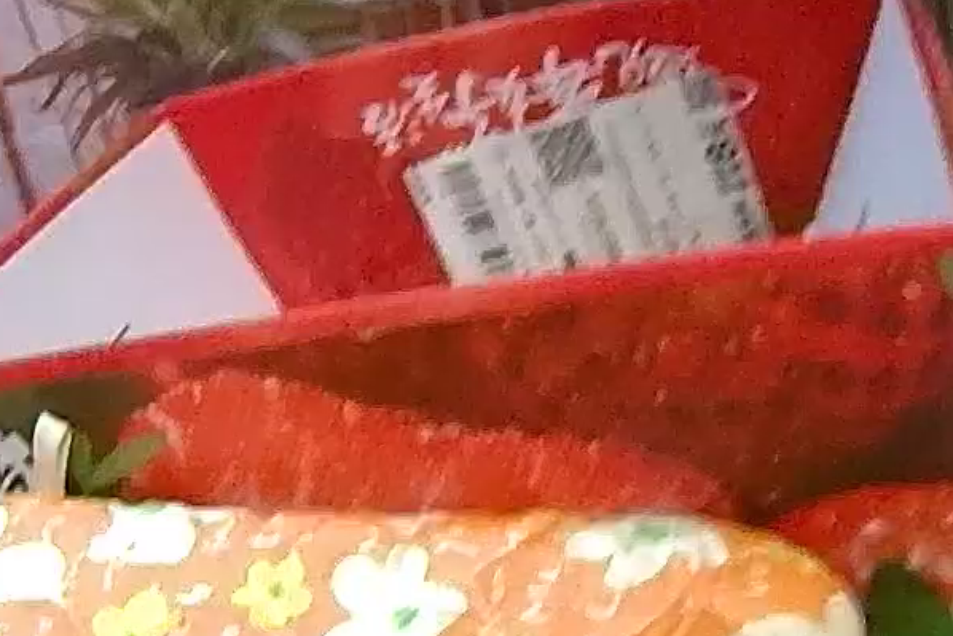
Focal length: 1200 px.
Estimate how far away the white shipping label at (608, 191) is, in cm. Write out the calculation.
Physical size ≈ 13.0 cm
Opposite edges: (435, 246), (745, 149)
Size in pixels = √((745 - 435)² + (246 - 149)²) = 325 px
Depth = focal length · physical size / size in pixels = 1200 · 13.0 / 325 = 48.0 cm
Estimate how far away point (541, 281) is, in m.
0.230
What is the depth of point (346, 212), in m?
0.475
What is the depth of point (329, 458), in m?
0.261
